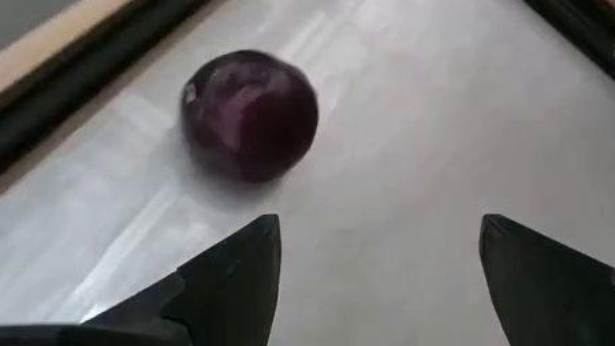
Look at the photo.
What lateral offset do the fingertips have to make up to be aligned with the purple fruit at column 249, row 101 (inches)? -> left: 2.1
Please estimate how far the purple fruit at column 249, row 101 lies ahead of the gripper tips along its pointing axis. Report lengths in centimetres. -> 10.5
